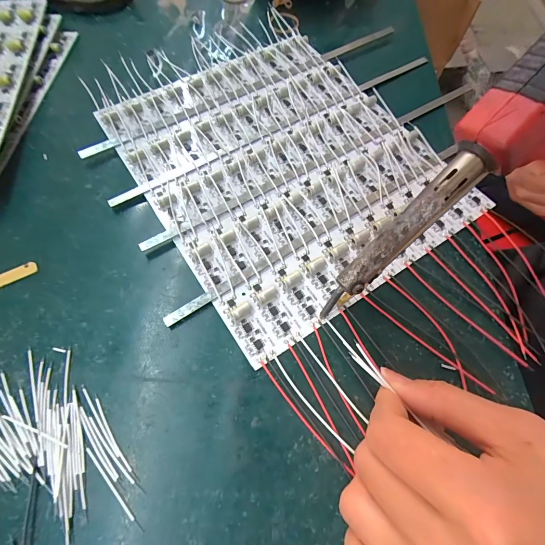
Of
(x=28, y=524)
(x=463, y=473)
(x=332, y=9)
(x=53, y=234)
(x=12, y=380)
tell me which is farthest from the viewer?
(x=332, y=9)

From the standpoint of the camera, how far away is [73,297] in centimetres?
19.1

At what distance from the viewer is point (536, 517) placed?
0.290 ft

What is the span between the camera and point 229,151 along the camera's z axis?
23.4 centimetres

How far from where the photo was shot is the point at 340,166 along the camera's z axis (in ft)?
0.76

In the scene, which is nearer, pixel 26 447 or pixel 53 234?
pixel 26 447

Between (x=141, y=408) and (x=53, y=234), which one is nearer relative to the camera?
(x=141, y=408)

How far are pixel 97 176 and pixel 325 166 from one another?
0.17 m

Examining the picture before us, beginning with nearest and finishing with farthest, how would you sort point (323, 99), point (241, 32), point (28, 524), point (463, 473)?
point (463, 473) → point (28, 524) → point (323, 99) → point (241, 32)

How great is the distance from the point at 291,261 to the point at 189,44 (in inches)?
9.44

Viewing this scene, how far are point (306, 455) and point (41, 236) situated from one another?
0.685 feet

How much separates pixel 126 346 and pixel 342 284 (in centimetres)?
12.4

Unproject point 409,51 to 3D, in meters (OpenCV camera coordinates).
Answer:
(0.124, -0.201, 0.288)

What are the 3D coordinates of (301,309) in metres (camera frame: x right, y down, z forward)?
(0.017, 0.022, 0.187)

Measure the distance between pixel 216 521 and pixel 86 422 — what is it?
8.0 centimetres

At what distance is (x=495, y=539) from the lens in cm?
8.7

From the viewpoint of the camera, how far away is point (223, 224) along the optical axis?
210mm

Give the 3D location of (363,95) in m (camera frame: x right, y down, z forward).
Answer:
(0.075, -0.146, 0.262)

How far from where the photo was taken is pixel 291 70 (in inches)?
10.74

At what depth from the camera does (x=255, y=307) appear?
0.19 meters

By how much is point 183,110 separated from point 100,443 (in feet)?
0.76

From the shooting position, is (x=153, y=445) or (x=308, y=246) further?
(x=308, y=246)

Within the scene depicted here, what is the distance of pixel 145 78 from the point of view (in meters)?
0.28
